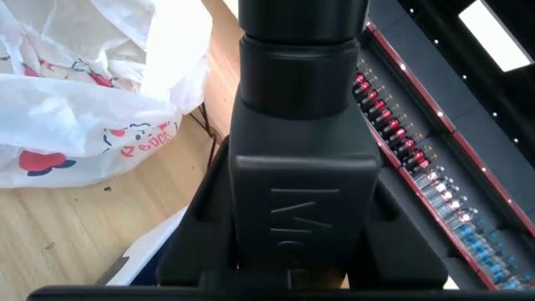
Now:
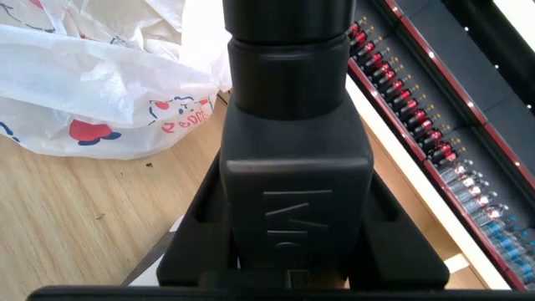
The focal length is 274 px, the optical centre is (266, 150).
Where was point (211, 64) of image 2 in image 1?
[171, 90]
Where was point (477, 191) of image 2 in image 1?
[449, 196]
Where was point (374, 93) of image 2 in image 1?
hidden
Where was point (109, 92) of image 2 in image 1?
[59, 124]
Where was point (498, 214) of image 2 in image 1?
[469, 217]
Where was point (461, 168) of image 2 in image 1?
[433, 174]
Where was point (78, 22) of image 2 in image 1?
[38, 47]
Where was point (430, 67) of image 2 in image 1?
[402, 78]
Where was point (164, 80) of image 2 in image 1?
[118, 109]
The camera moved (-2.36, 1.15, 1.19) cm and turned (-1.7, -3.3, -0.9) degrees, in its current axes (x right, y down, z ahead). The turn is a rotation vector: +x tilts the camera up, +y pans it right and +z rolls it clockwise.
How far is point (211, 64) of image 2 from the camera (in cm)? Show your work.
Same point in image 1: (171, 90)
Lens distortion: small
Corrected for the turn = (171, 90) rotated by (1.7, 3.3, 0.9) degrees = (189, 81)
Disparity in x = 189 − 211 = -22 px
Pixels from centre = 189 − 266 = -77 px
Depth = (focal length × move right − pixels from centre × move ahead) ÷ disparity = (274 × (-2.36) − (-77) × 1.19) ÷ (-22) = (-646.64 − (-91.63)) ÷ (-22) = -555.01 ÷ (-22) = 25.2 cm
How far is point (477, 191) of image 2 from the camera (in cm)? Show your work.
Same point in image 1: (449, 196)
Lens distortion: small
Corrected for the turn = (449, 196) rotated by (1.7, 3.3, 0.9) degrees = (471, 193)
Disparity in x = 471 − 477 = -6 px, too small to triangulate
Depth by eye ≈ 150.7 cm
